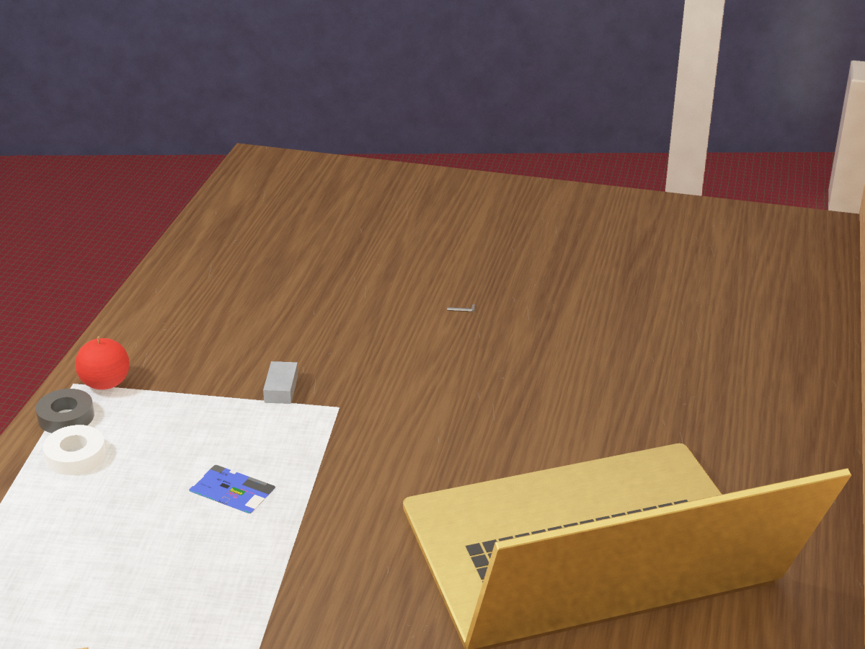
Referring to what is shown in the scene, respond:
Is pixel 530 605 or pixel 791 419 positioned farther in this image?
pixel 791 419

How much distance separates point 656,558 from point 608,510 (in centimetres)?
22.6

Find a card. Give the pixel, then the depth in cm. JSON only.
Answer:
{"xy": [232, 489], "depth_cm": 163.3}

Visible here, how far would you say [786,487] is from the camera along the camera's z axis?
4.313ft

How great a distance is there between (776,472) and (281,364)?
0.626 m

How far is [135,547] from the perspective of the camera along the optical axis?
1552 millimetres

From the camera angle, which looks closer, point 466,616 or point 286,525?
point 466,616

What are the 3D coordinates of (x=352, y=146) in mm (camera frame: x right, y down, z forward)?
(-228, -507, 4027)

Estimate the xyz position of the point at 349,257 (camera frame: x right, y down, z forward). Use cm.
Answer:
(-12.2, -9.7, 207.0)

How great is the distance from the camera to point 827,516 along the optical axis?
159.8 cm

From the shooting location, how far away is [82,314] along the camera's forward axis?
334.4 cm

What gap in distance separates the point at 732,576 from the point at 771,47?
2.696 m

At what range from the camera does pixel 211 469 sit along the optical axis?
5.459 ft

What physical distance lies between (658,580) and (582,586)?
0.090 meters

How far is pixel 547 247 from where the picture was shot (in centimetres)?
209.5

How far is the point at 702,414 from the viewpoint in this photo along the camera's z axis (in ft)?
5.758

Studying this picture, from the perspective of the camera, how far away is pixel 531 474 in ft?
5.382

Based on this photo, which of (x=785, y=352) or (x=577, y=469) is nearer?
(x=577, y=469)
